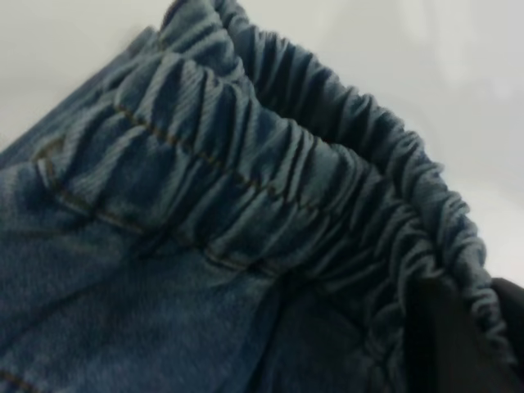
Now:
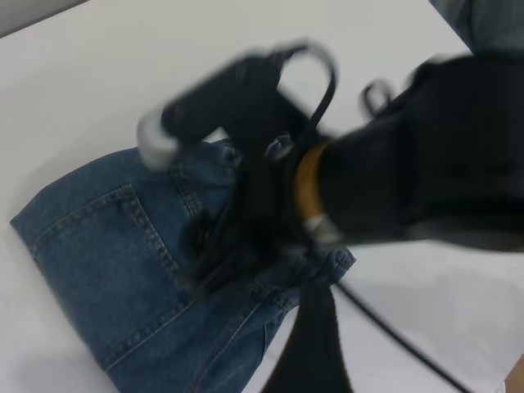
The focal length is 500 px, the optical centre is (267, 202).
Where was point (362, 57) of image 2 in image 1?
out of view
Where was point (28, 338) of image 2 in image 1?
out of view
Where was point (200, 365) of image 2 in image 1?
out of view
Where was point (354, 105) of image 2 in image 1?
out of view
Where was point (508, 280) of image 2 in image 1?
out of view
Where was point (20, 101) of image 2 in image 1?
out of view
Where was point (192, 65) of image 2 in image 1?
out of view
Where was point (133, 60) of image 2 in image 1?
out of view
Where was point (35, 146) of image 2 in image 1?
out of view
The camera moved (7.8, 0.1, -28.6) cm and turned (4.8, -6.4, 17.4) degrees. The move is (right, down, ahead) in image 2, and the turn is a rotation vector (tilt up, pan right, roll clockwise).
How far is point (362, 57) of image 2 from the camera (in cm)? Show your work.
Same point in image 1: out of view, so can't triangulate
Estimated depth ≈ 58.2 cm
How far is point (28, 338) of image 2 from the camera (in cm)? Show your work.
Same point in image 1: out of view, so can't triangulate
Estimated depth ≈ 39.0 cm
